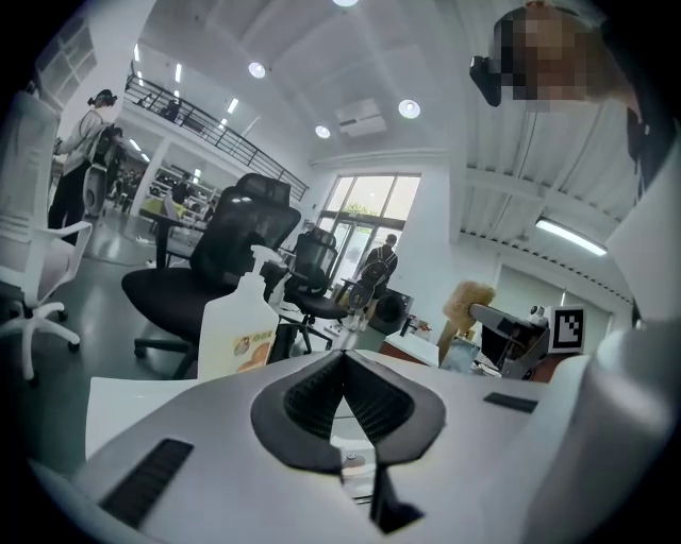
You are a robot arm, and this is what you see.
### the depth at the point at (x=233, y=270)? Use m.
Roughly 0.8 meters

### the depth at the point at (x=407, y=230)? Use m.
Roughly 3.8 meters

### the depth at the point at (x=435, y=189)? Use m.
Roughly 3.5 meters

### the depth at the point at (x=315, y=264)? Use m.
Roughly 1.7 meters

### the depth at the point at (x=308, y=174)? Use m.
Roughly 6.0 meters

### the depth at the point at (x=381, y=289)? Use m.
Roughly 2.4 meters

